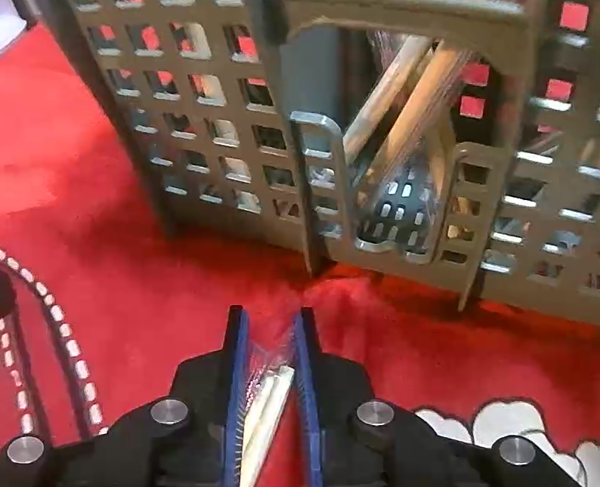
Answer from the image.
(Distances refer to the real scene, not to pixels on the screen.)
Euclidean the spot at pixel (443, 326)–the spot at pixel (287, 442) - 5.5cm
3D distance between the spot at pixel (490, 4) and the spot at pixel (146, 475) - 9.3cm
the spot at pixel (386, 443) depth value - 7.5cm
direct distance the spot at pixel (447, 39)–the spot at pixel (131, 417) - 8.7cm
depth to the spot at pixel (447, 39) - 7.1cm
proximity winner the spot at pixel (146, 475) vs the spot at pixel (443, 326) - the spot at pixel (146, 475)
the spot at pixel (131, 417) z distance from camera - 7.7cm
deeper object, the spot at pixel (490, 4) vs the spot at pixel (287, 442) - the spot at pixel (287, 442)
